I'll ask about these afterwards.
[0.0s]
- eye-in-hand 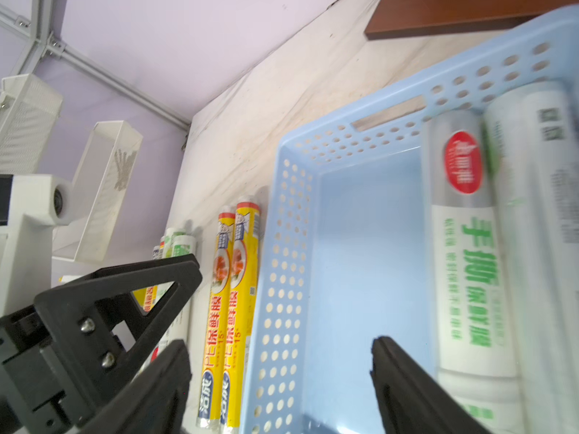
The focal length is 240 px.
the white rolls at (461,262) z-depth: 18.3 cm
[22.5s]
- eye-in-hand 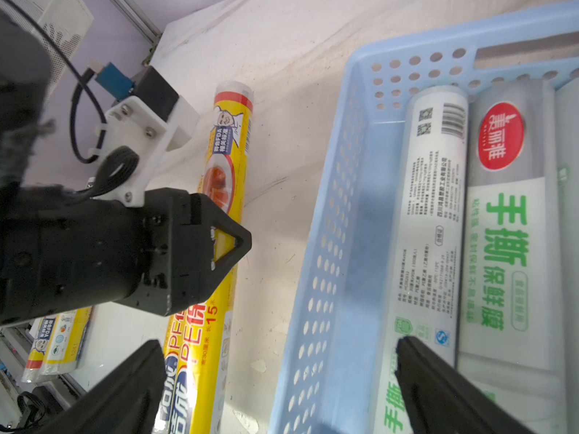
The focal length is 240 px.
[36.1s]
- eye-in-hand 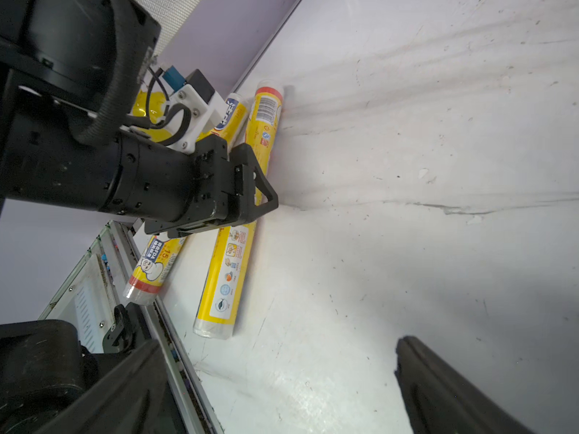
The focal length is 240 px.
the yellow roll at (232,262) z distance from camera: 25.4 cm
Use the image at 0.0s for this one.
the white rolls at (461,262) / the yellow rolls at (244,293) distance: 27.0 cm
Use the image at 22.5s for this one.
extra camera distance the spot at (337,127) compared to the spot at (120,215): 6.1 cm
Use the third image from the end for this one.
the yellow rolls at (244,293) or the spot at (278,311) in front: The spot at (278,311)
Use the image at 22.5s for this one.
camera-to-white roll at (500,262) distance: 16.1 cm
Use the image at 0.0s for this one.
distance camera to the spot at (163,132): 82.9 cm
